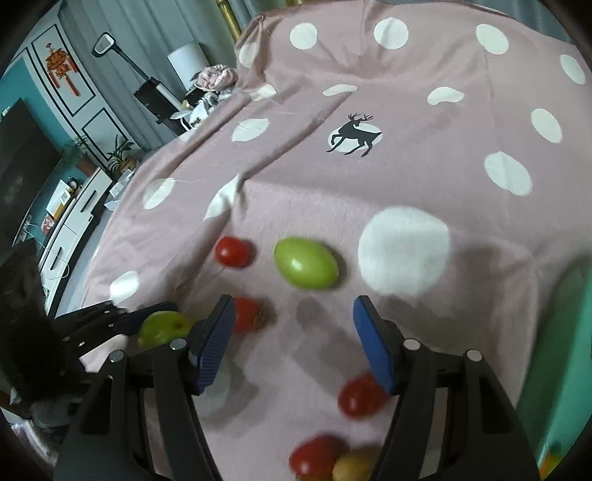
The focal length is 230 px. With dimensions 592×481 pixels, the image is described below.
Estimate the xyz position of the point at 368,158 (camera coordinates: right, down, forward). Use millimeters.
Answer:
(77, -91, 226)

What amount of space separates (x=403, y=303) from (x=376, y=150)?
0.171 m

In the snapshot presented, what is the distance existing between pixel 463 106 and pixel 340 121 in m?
0.197

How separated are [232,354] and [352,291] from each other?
10.5 cm

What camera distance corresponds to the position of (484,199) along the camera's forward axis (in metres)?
0.158

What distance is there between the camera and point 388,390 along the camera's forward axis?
0.062 meters

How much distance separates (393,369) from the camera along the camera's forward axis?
0.212ft

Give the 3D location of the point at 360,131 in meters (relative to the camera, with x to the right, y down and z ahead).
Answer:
(0.080, -0.141, 0.260)

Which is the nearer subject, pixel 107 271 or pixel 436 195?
pixel 436 195

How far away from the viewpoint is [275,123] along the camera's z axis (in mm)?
332

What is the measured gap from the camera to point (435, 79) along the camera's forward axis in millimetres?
264

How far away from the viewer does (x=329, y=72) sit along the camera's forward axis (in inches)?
14.75

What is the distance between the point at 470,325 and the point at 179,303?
0.234 metres

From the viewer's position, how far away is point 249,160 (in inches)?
11.56

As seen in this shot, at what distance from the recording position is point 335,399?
0.120 m

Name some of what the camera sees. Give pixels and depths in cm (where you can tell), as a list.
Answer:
- green container (562, 352)
- cloth (407, 111): 26.2 cm

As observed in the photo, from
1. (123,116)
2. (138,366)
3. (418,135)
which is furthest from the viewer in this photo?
(123,116)

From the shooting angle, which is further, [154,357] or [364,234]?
[364,234]
